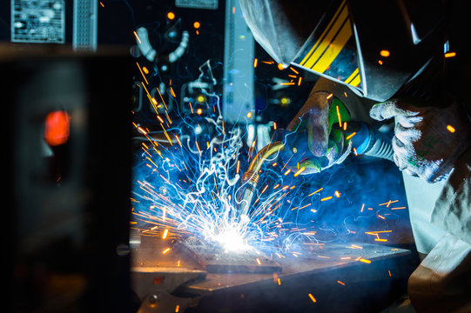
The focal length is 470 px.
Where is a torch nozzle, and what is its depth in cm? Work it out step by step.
Location: (254, 176)
Edges: (238, 216), (272, 143)
Span in pixels = sqrt((272 - 238)^2 + (216 - 143)^2) = 81 px
Physical span ≈ 12.6 cm
Depth = focal length * physical span / span in pixels = 470 * 12.6 / 81 = 73.1 cm
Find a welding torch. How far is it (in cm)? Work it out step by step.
Location: (359, 144)
Edges: (241, 179), (384, 134)
Span in pixels = sqrt((384 - 241)^2 + (179 - 134)^2) = 150 px
Physical span ≈ 24.3 cm
Depth = focal length * physical span / span in pixels = 470 * 24.3 / 150 = 76.1 cm
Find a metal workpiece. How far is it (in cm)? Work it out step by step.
Location: (227, 258)
Edges: (173, 248), (281, 269)
Span in pixels = sqrt((281 - 173)^2 + (269 - 248)^2) = 110 px
Physical span ≈ 14.3 cm
Depth = focal length * physical span / span in pixels = 470 * 14.3 / 110 = 61.1 cm
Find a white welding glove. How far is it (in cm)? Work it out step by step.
Location: (426, 136)
Edges: (374, 105), (457, 156)
Span in pixels = sqrt((457 - 374)^2 + (156 - 105)^2) = 97 px
Physical span ≈ 12.8 cm
Depth = focal length * physical span / span in pixels = 470 * 12.8 / 97 = 62.0 cm
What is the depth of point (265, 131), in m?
0.89
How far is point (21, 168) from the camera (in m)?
0.42
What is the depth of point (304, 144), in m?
0.78
